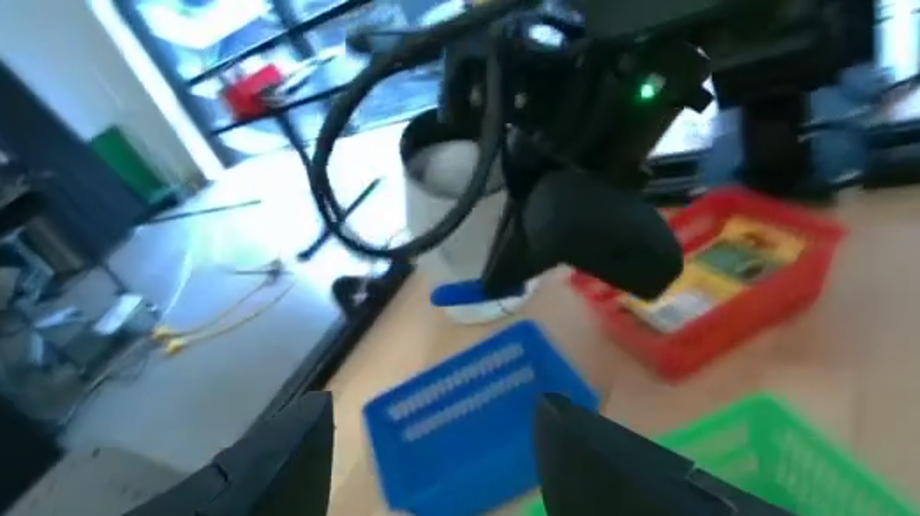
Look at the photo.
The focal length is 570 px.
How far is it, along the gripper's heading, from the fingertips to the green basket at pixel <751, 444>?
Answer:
About 18.0 cm along the axis.
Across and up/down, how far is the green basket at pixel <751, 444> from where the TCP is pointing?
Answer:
19.9 cm right and 12.0 cm down in the gripper frame.
